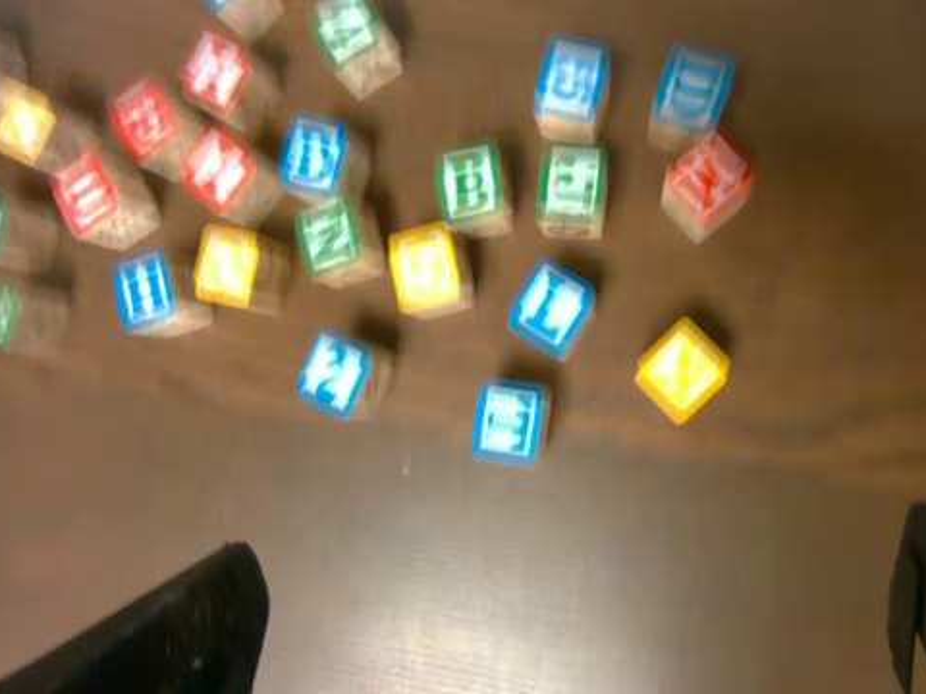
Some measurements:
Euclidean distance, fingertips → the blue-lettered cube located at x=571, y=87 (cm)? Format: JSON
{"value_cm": 25.5}
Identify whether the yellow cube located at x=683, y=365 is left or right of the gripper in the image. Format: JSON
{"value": "right"}
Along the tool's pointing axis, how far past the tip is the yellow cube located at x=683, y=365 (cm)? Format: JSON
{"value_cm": 18.0}
